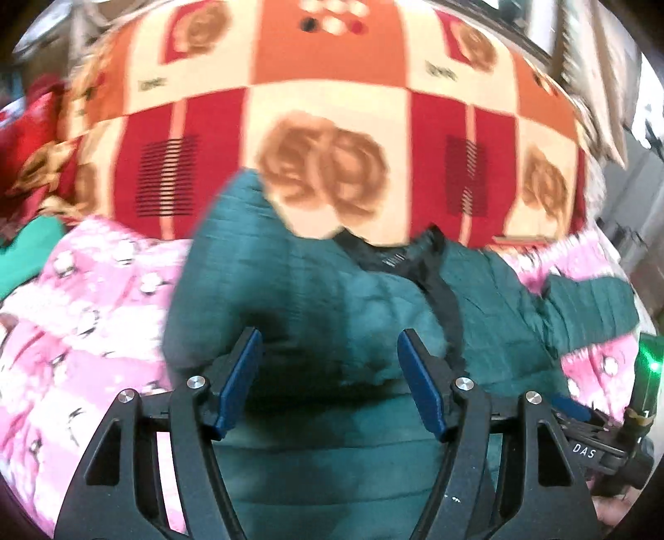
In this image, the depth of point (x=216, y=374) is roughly 0.08 m.
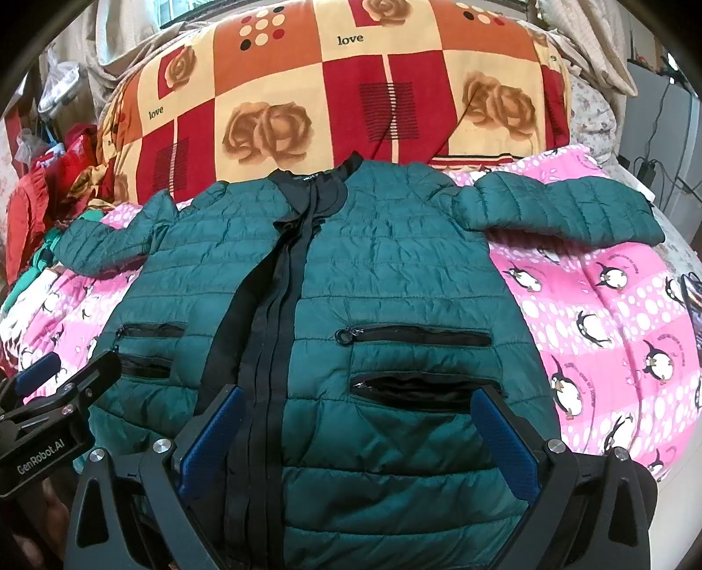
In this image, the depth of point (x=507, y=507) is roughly 0.13 m.
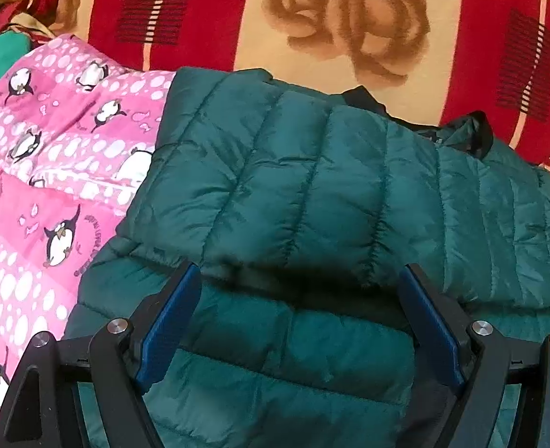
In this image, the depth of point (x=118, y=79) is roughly 0.31 m.
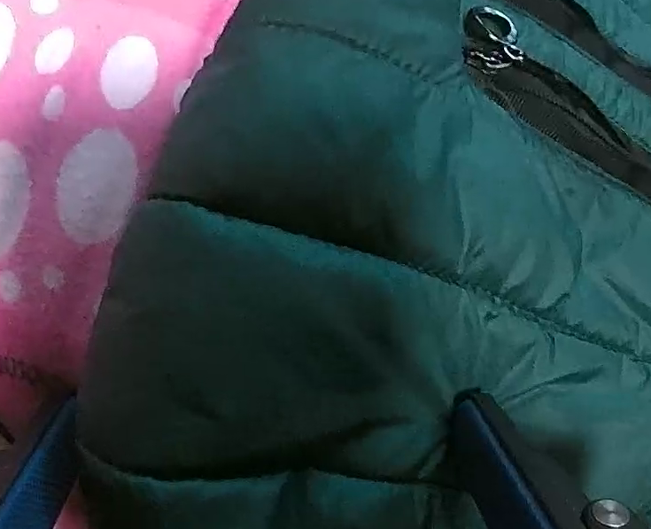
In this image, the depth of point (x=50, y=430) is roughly 0.09 m.
